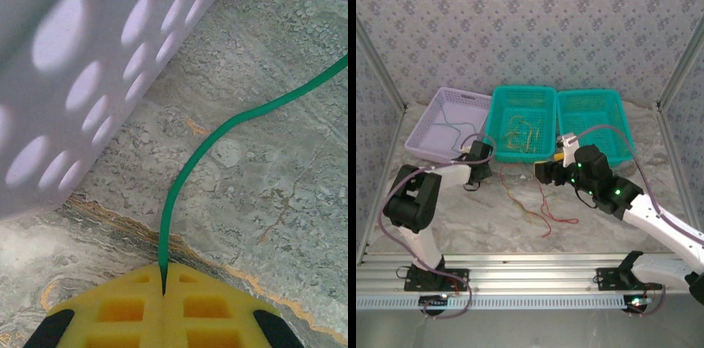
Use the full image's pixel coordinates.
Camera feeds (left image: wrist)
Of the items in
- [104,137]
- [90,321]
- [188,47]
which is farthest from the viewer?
[188,47]

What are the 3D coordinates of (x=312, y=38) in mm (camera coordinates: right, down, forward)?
(52, -51, 110)

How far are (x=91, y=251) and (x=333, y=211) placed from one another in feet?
0.282

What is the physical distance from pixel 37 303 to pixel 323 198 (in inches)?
4.11

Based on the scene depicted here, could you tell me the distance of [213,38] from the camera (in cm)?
10.6

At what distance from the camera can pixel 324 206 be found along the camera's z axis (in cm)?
10.4

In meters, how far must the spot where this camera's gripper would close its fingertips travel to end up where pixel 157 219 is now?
0.020

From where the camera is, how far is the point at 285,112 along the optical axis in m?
0.106

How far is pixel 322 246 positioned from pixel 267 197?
26 mm

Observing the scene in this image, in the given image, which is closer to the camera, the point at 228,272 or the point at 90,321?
the point at 90,321

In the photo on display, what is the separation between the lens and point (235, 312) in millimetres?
63

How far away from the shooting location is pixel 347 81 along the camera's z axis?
11.0 centimetres

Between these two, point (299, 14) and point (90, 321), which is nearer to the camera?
point (90, 321)

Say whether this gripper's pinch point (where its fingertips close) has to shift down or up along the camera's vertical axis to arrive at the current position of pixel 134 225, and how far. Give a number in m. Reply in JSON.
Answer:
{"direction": "up", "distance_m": 0.018}

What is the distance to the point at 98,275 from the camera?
0.305 feet

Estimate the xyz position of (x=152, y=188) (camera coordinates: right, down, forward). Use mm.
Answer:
(-7, 5, 98)

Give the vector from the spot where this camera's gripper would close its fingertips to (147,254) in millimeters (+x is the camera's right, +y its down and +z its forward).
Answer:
(-5, -8, 3)

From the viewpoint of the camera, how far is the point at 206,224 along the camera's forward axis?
0.099 meters

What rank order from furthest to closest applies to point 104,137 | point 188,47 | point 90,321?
point 188,47 > point 104,137 > point 90,321

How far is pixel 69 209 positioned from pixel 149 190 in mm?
27

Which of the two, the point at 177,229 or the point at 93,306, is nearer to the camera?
the point at 93,306

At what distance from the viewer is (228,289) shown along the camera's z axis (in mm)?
73

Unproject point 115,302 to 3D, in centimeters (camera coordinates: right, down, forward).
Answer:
(-1.5, 3.2, 7.0)

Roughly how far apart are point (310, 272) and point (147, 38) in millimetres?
92

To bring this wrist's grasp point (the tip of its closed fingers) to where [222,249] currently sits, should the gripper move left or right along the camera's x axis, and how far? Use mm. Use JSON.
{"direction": "right", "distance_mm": 20}

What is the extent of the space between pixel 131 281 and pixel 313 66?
0.100 meters

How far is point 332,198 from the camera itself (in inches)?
4.10
